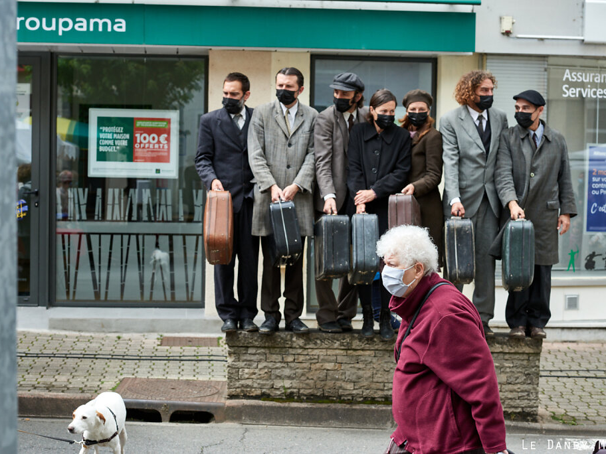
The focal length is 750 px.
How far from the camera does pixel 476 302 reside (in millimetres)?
6613

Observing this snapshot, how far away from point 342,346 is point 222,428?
4.10 ft

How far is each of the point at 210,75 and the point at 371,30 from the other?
2.11 meters

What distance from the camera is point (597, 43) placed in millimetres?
9672

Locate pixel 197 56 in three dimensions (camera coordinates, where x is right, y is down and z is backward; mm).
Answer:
(-1403, -2257, -9934)

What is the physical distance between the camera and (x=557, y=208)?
6.59 meters

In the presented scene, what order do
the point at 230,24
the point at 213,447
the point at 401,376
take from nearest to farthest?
the point at 401,376 < the point at 213,447 < the point at 230,24

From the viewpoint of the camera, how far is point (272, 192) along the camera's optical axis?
6.33m

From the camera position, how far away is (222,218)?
6.19m

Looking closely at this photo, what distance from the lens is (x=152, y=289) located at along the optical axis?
10.1 m

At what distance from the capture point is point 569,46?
31.5 ft

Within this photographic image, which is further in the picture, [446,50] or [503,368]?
[446,50]

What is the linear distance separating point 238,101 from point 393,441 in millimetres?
3805

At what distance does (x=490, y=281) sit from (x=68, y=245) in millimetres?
5872

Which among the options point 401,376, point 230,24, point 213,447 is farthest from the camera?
point 230,24

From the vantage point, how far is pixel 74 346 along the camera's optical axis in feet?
28.9

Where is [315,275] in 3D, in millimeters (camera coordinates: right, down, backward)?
(112, 415, -6440)

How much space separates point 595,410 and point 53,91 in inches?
297

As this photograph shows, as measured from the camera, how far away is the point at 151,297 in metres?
10.1

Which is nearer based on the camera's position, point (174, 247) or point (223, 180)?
point (223, 180)

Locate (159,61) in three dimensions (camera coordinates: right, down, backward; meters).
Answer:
(-1.91, -2.20, -9.96)

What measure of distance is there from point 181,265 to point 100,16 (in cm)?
333
